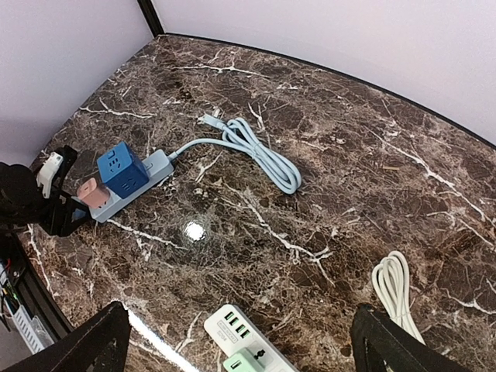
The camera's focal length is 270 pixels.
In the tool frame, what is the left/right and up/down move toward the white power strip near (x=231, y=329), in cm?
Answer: 1.3 cm to the left and 20.2 cm down
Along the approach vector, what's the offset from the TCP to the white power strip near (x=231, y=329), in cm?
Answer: 13.0 cm
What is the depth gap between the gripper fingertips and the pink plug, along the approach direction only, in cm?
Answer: 28.9 cm
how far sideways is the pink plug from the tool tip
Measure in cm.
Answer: 24.6 cm to the left
